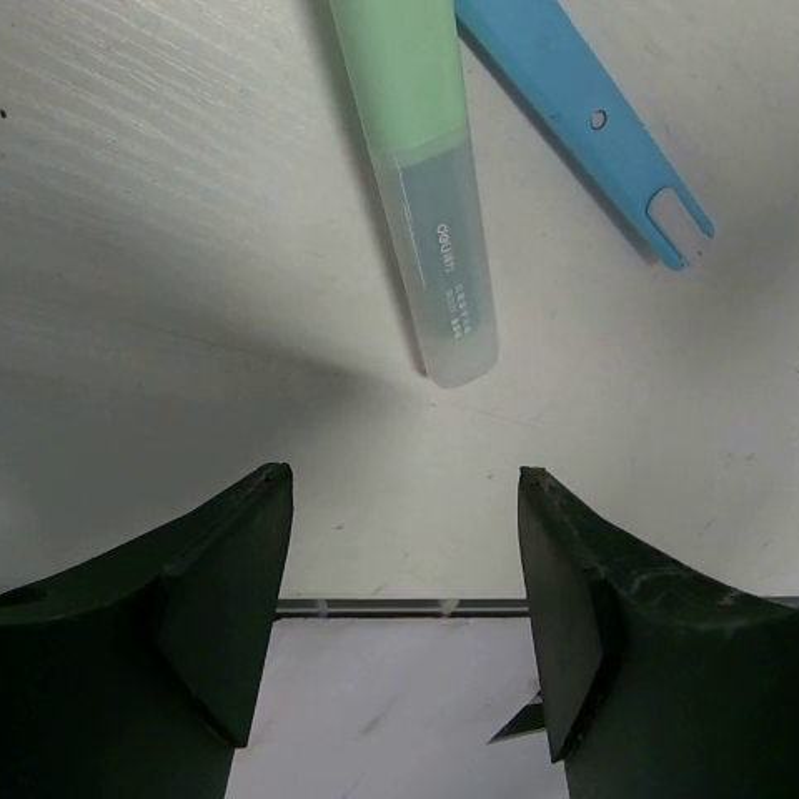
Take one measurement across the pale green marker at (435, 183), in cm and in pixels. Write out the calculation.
Actual size ~ 2.3 cm
Opposite edges: (380, 197), (475, 174)
Size in the image = sqrt((475 - 380)**2 + (197 - 174)**2) = 98 px
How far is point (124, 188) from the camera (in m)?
0.133
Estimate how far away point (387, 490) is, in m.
0.225
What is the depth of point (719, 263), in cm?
23.4
